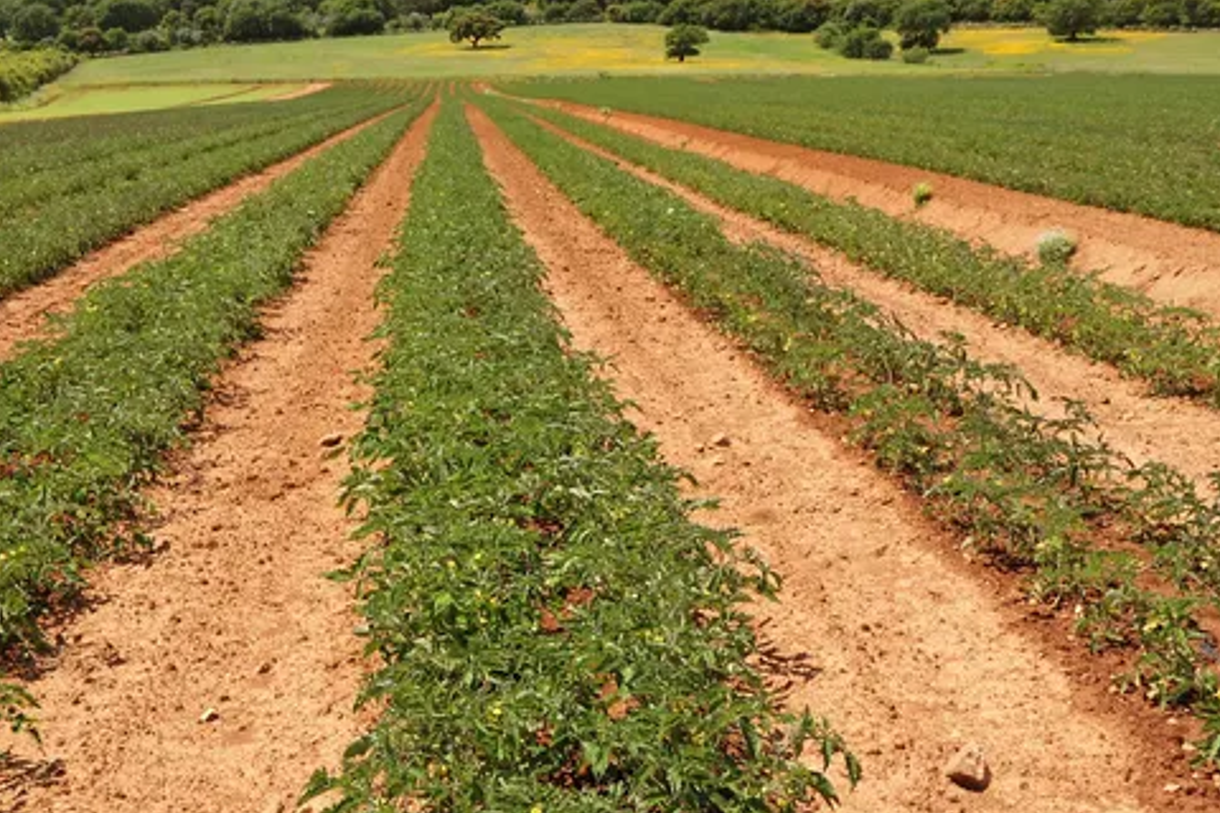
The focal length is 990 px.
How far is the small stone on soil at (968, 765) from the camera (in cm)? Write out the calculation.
Opposite edges: (969, 745), (970, 792)
Actual span ≈ 21.0 cm
Span in pixels = √((970 − 969)² + (792 − 745)²) = 47 px
Depth = focal length × actual span / span in pixels = 990 × 21.0 / 47 = 442.3 cm
